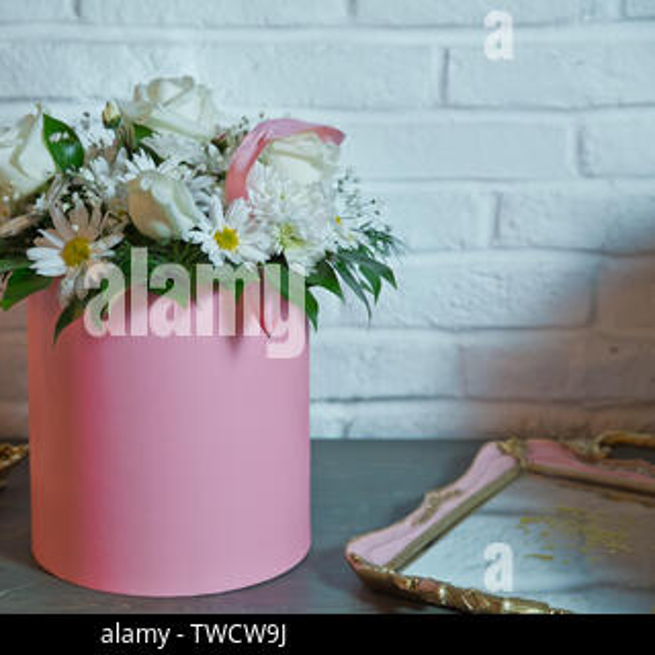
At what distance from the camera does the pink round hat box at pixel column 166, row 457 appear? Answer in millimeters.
863

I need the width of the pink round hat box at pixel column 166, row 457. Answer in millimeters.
186

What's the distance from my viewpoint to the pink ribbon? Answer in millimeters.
845

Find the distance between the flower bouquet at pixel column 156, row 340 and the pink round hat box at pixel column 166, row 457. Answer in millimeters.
71

